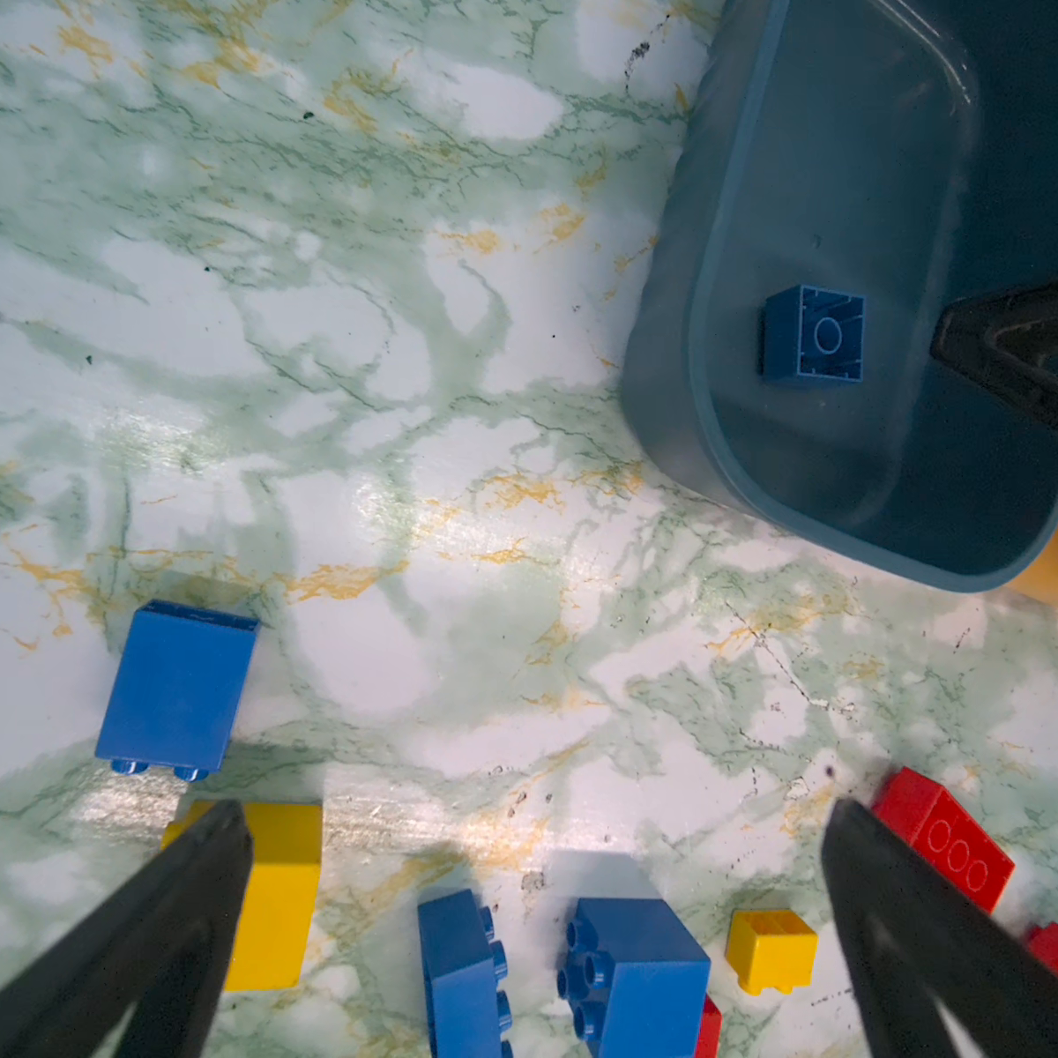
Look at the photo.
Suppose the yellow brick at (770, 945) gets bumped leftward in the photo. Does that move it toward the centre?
yes

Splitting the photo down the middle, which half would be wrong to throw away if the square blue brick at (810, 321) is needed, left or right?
right

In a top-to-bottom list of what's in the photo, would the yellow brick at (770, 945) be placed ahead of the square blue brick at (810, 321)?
no

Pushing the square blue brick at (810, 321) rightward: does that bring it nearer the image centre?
no

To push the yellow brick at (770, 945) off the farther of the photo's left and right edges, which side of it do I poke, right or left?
right

